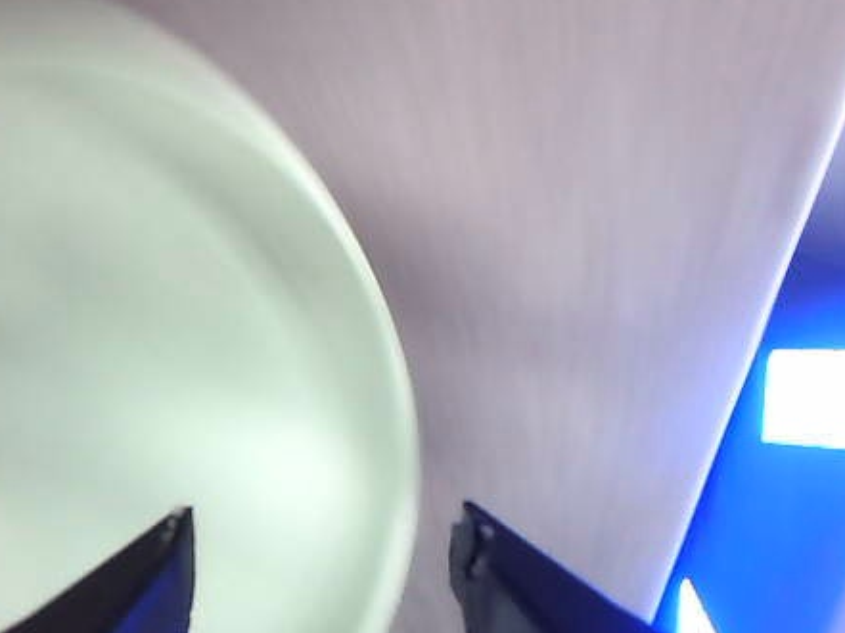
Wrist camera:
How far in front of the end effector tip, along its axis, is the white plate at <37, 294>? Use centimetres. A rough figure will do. 10
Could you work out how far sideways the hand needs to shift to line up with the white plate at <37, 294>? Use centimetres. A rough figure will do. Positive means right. -7
